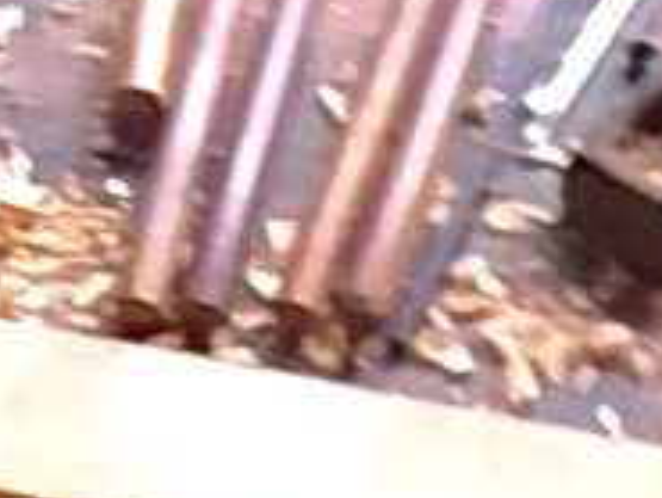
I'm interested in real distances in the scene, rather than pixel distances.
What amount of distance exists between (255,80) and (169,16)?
38 millimetres

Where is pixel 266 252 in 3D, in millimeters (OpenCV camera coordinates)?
(-20, 1, 692)

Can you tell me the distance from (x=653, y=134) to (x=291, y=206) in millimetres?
112

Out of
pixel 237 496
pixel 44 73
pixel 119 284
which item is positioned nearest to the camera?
pixel 237 496

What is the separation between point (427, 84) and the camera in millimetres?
718

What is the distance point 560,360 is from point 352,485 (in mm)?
111

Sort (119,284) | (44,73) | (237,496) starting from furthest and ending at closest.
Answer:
(44,73)
(119,284)
(237,496)

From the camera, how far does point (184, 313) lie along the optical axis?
66.3cm

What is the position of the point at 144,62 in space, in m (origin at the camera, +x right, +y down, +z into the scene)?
(-0.061, -0.061, 0.727)

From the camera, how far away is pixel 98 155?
705 millimetres

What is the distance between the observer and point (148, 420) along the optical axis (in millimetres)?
585

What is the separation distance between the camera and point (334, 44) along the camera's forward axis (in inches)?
29.08

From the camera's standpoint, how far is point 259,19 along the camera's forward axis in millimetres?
743

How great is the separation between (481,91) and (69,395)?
0.197 meters

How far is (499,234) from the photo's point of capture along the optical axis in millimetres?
694

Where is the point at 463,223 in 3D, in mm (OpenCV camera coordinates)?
(41, -8, 698)

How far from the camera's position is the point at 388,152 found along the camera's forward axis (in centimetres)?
70.9

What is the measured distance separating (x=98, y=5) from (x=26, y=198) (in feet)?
0.279

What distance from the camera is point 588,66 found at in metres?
0.726

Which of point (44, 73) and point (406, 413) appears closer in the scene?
point (406, 413)

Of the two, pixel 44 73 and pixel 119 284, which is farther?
pixel 44 73

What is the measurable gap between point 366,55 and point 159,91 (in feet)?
0.227
